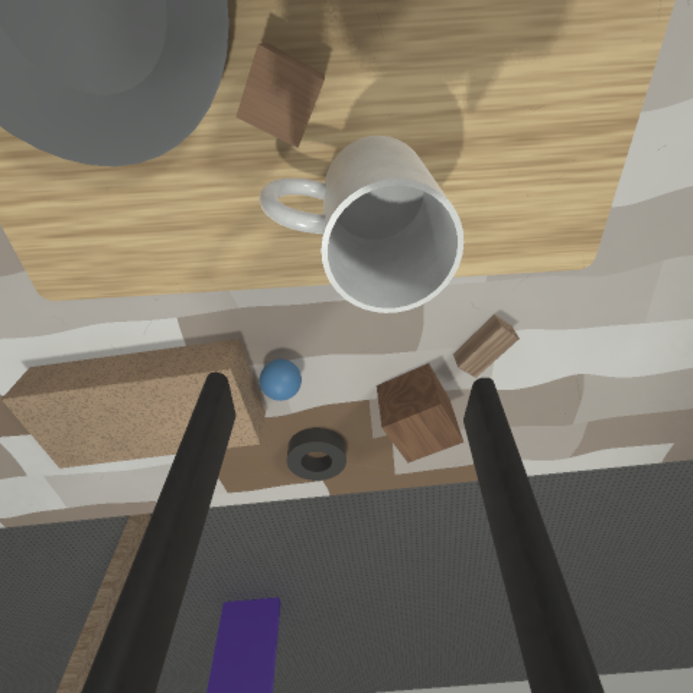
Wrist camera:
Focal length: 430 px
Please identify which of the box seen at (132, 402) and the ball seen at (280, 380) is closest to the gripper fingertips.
The ball.

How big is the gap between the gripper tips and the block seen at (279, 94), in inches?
7.2 in.

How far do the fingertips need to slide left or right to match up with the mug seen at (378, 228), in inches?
0.7 in right.

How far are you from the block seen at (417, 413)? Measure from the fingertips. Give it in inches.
8.9 in.

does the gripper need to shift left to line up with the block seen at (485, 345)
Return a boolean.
False

